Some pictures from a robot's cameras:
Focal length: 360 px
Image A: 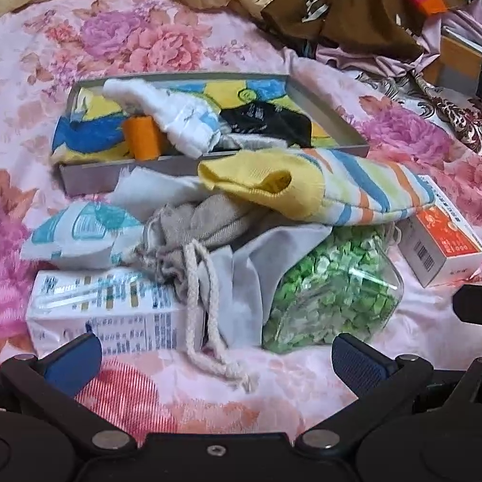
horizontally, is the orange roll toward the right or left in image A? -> left
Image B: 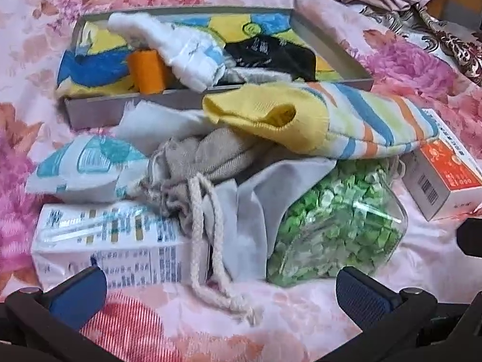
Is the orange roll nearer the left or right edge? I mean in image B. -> left
